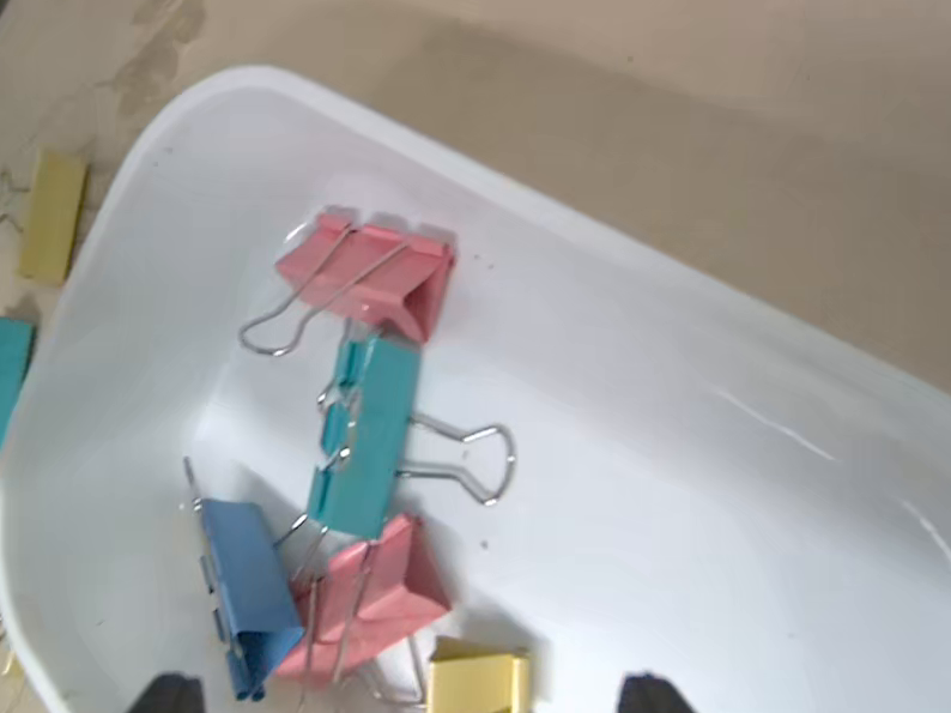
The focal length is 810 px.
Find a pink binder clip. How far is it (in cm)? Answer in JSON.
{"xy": [386, 588], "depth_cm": 21.8}
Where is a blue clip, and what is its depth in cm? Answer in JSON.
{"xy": [258, 623], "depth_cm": 22.4}
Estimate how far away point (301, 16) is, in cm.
30.0
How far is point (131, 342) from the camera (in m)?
0.25
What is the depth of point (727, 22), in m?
0.21
